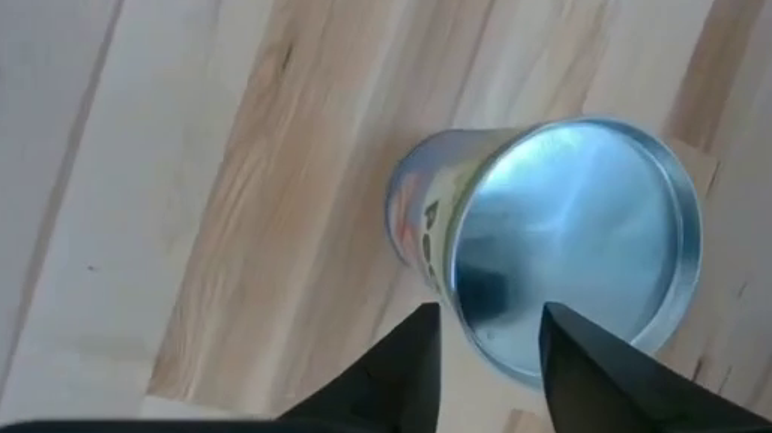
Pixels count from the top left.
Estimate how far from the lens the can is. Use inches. 4.7
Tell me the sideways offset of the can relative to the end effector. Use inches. 0.5 to the right
